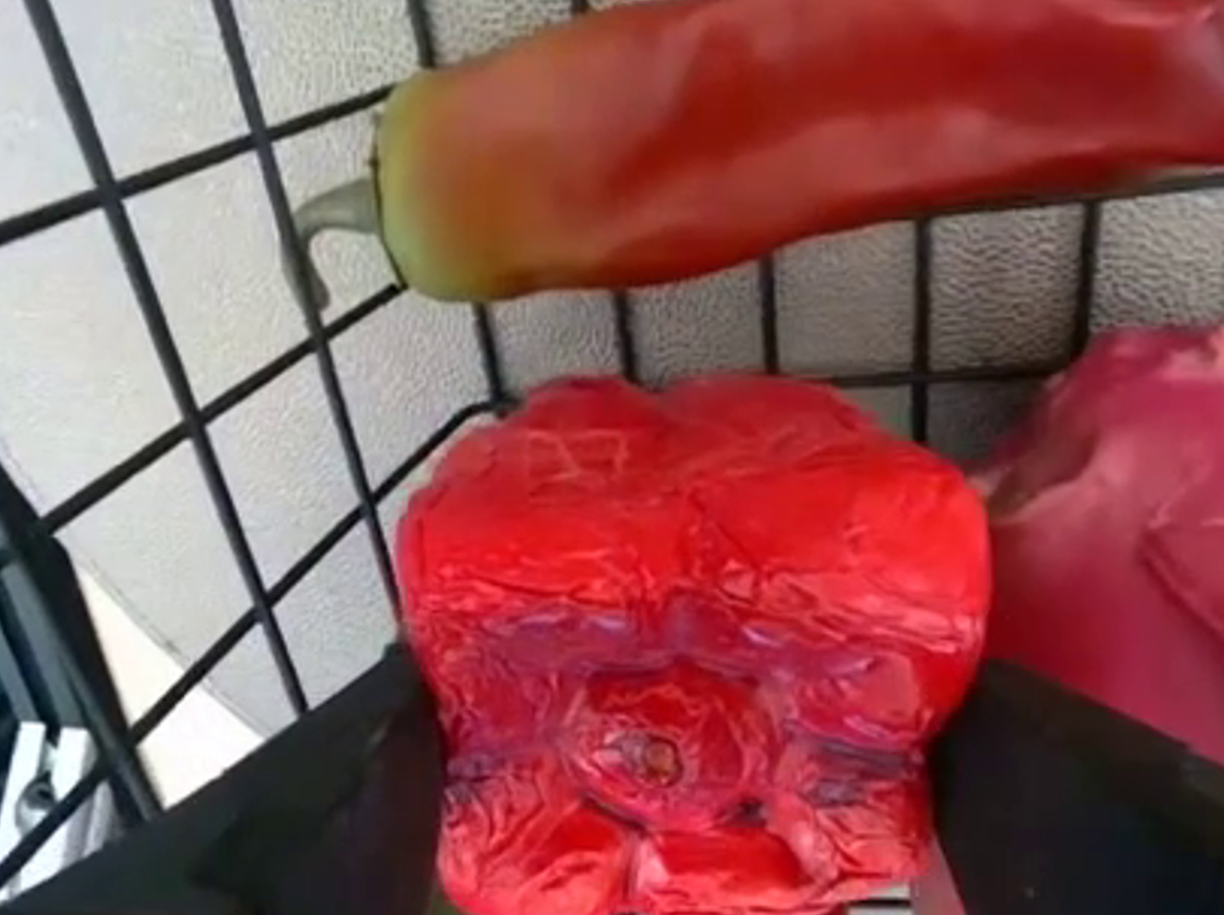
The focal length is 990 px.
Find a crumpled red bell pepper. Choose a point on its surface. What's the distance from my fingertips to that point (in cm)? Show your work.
Where the fingertips would meet: pixel (668, 696), depth ≈ 10.9 cm
Crumpled red bell pepper: pixel (684, 662), depth ≈ 9.2 cm
Forward = object depth - fingertip depth = 9.2 - 10.9 = -1.7 cm
Right of the fingertips ≈ 0.0 cm
Down from the fingertips ≈ -0.6 cm
Distance = sqrt(forward^2 + right^2 + down^2) = sqrt((-1.7)^2 + 0.0^2 + (-0.6)^2) = 1.8 cm
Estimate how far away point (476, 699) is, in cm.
9.4
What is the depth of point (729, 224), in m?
0.131
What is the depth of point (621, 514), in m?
0.089
